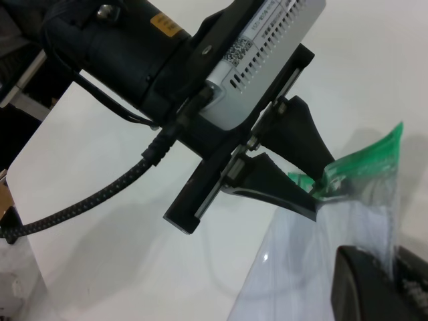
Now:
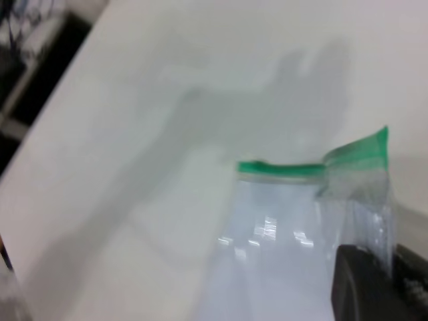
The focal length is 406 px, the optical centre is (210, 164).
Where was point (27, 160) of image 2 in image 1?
[53, 149]
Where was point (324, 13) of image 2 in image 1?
[346, 52]
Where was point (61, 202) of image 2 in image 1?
[85, 192]
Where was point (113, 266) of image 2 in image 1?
[134, 254]
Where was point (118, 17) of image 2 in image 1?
hidden
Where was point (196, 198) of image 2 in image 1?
[217, 201]
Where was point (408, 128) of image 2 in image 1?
[410, 162]
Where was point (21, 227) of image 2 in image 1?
[44, 210]
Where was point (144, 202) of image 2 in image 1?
[167, 200]
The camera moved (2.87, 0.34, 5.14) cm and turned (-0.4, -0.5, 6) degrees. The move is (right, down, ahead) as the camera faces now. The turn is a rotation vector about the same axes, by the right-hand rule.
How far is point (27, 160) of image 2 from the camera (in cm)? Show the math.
Same point in image 1: (53, 149)
Lens distortion: small
Without the rotation = (53, 149) rotated by (0.4, 0.5, -6) degrees = (56, 162)
Disparity in x = 56 - 27 = 29 px
Pixels from centre = 56 - 210 = -154 px
Depth = (focal length * move right - pixels from centre * move ahead) / disparity = (406 * 2.87 - (-154) * 5.14) / 29 = (1165.22 - (-791.56)) / 29 = 1956.78 / 29 = 67.5 cm
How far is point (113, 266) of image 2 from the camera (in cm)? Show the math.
Same point in image 1: (134, 254)
Lens distortion: small
Without the rotation = (134, 254) rotated by (0.4, 0.5, -6) degrees = (147, 258)
Disparity in x = 147 - 113 = 34 px
Pixels from centre = 147 - 210 = -63 px
Depth = (focal length * move right - pixels from centre * move ahead) / disparity = (406 * 2.87 - (-63) * 5.14) / 34 = (1165.22 - (-323.82)) / 34 = 1489.04 / 34 = 43.8 cm
